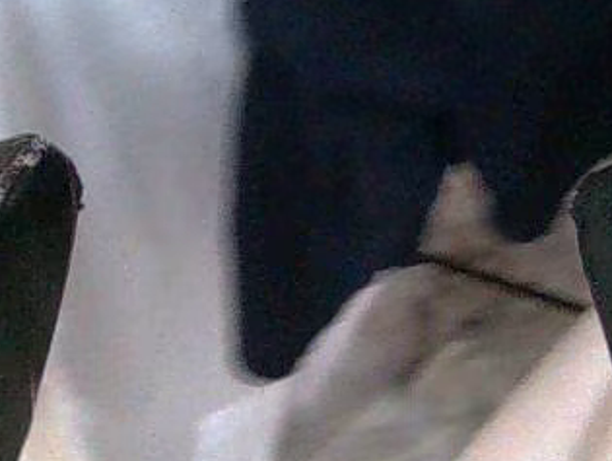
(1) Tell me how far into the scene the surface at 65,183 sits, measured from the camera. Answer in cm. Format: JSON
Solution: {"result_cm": 9.3}
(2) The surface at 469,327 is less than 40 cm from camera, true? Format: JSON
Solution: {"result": false}
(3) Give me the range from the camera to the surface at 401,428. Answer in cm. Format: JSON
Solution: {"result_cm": 91.1}
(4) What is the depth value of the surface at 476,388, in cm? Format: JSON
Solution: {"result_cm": 94.8}
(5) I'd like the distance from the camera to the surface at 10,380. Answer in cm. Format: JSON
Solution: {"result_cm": 7.8}
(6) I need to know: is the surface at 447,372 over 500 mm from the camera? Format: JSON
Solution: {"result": true}
